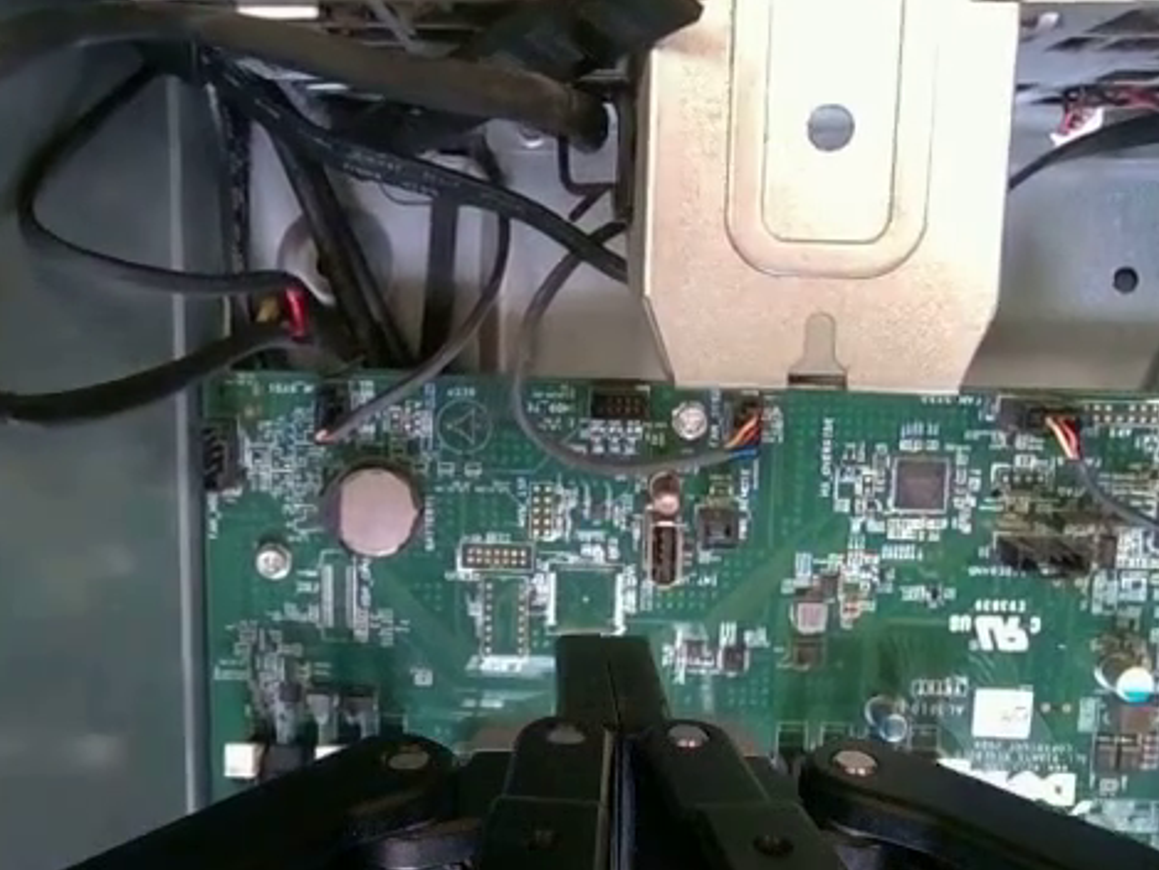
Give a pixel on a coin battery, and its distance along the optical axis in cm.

(379, 505), 22cm

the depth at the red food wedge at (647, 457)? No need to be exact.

not found

